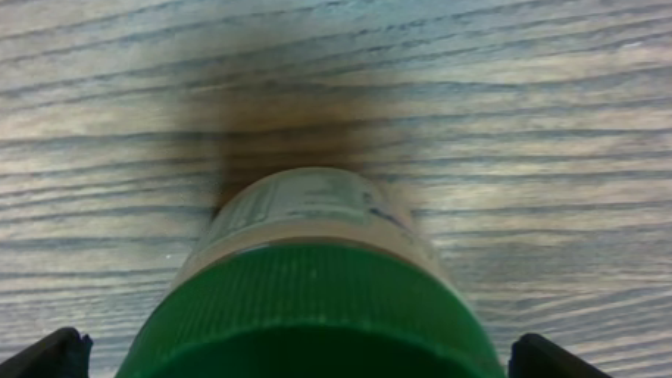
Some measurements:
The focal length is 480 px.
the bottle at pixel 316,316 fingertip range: 4 centimeters
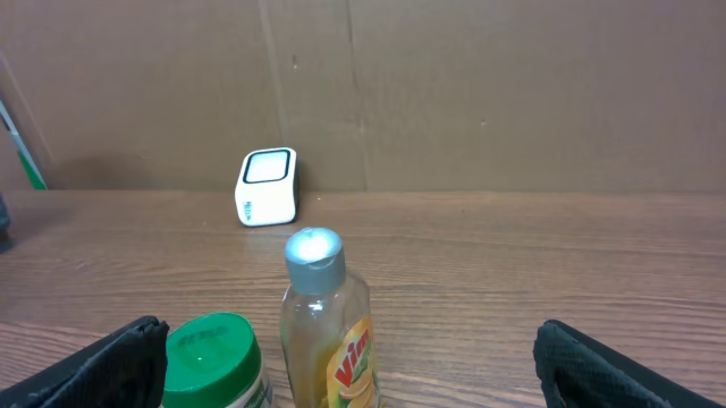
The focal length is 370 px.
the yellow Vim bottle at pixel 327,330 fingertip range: 10 centimeters
